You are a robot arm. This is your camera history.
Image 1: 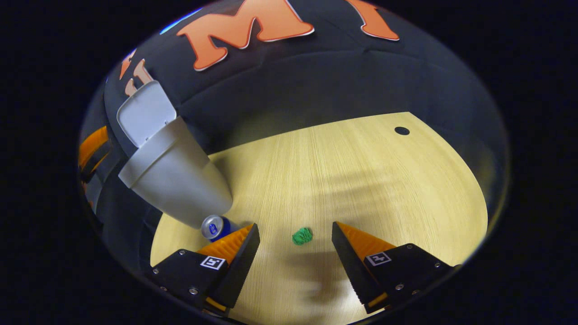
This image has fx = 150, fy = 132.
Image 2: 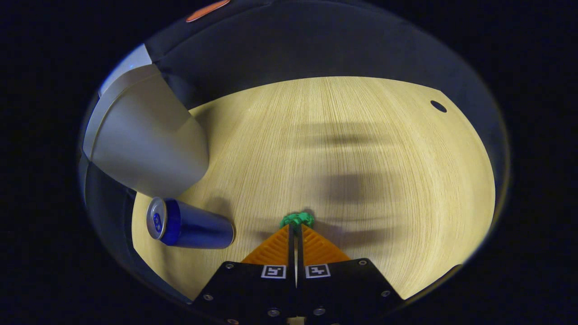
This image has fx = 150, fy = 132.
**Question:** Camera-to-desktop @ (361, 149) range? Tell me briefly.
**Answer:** The z-distance from the camera to the desktop @ (361, 149) is 18.3cm.

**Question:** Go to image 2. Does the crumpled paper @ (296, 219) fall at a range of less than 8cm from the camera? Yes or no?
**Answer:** no

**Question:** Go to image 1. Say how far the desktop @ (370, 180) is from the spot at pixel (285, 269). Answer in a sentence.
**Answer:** The distance of the desktop @ (370, 180) from the spot at pixel (285, 269) is about 29.3cm.

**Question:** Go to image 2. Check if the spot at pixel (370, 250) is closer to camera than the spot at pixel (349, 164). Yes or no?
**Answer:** yes

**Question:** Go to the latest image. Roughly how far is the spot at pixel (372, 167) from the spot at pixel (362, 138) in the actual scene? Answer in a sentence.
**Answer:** The distance separating the spot at pixel (372, 167) and the spot at pixel (362, 138) is roughly 5.2cm.

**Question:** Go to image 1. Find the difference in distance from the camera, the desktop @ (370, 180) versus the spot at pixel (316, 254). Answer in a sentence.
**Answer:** The front-to-back separation from the spot at pixel (316, 254) back to the desktop @ (370, 180) is 7.4cm.

